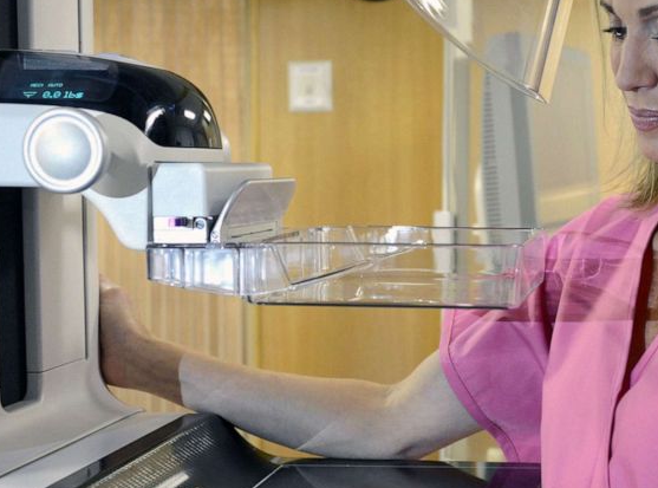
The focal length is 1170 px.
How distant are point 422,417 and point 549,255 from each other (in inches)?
8.6

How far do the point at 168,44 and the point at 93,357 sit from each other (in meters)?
2.76

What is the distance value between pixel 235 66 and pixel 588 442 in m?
2.91

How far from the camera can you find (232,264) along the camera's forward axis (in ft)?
2.66

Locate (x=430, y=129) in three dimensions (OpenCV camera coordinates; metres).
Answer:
(0.32, -0.36, 3.65)

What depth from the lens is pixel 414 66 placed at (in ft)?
11.9

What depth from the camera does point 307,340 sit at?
3688mm

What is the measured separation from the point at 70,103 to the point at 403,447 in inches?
18.0

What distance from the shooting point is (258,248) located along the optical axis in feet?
2.64

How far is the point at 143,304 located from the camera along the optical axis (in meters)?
3.68

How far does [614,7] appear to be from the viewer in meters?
0.91

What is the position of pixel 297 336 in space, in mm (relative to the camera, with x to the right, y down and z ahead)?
(-99, 289, 3691)

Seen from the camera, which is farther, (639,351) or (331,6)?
(331,6)

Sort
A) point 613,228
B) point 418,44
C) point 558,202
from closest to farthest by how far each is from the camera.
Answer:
1. point 613,228
2. point 558,202
3. point 418,44

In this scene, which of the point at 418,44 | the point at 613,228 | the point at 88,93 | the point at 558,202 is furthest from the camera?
the point at 418,44

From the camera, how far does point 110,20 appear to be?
372 centimetres

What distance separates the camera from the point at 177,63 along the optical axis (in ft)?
12.2

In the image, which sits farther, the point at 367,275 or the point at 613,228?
the point at 613,228

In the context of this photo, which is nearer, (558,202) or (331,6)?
(558,202)

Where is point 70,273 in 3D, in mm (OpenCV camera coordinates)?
(-216, 25, 999)

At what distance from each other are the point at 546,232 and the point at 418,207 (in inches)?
108

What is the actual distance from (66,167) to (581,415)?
454 mm

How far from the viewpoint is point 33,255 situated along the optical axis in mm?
950
